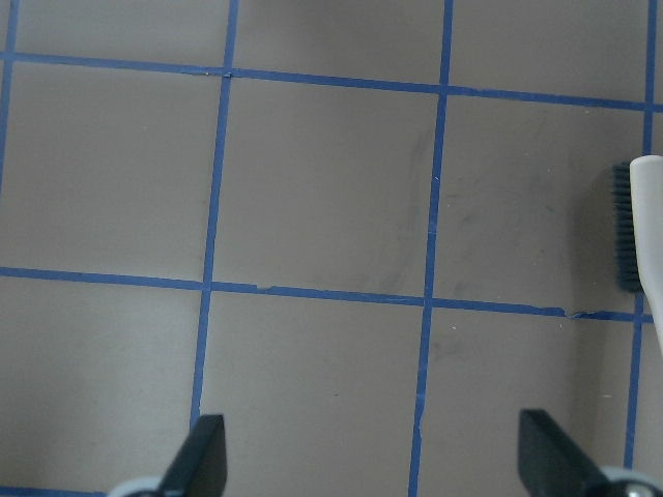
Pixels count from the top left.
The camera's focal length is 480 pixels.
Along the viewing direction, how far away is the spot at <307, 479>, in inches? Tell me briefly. It's about 20.7 inches away.
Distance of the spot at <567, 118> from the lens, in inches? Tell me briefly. 21.2 inches or so.
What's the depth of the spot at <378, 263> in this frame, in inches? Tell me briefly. Looks like 21.0 inches.
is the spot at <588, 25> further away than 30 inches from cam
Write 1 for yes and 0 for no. 0
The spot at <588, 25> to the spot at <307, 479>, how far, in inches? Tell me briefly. I'd say 23.7 inches.
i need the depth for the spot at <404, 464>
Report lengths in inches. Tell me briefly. 20.8 inches, roughly.
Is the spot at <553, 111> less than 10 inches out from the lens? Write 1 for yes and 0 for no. 0
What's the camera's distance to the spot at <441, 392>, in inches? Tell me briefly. Around 20.9 inches.
